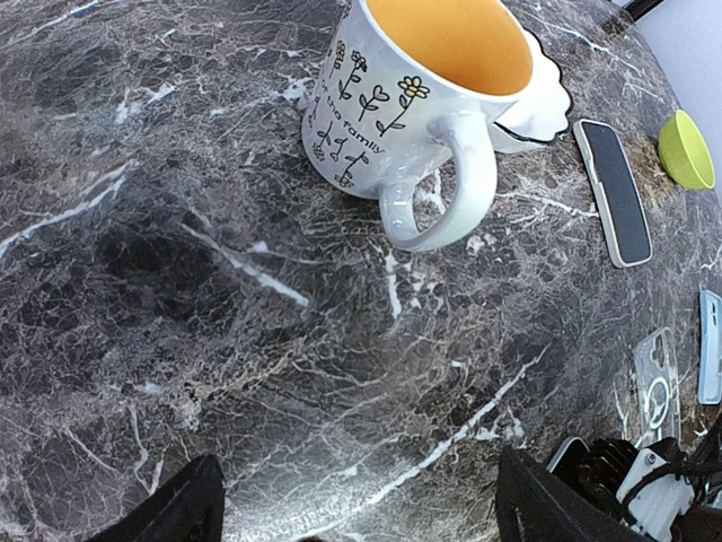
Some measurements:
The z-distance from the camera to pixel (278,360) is 20.6 centimeters.
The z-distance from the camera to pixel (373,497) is 20.6 centimeters.
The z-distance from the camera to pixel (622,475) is 17.0 centimeters.
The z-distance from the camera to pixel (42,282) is 17.1 centimeters.
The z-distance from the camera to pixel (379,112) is 15.2 centimeters.
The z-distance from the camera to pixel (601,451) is 19.1 centimeters.
